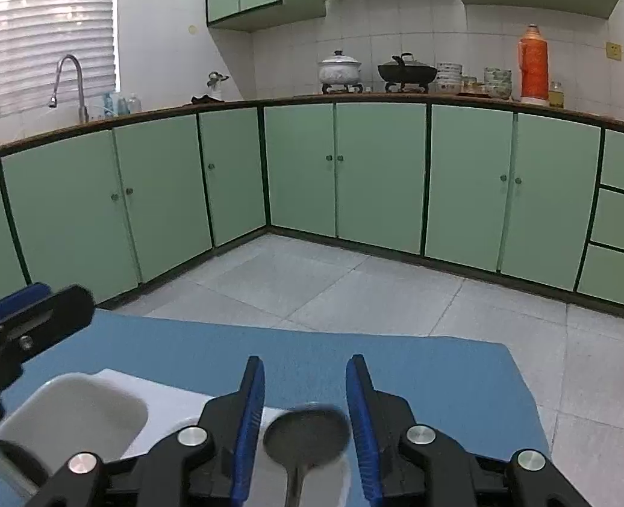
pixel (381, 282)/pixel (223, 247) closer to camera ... pixel (381, 282)
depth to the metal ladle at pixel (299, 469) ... 0.10m
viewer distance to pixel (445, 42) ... 1.71m
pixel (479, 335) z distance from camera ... 1.19m
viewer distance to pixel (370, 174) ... 1.70m
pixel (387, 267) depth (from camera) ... 1.72m
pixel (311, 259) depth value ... 1.83m
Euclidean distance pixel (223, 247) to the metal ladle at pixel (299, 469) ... 1.92m
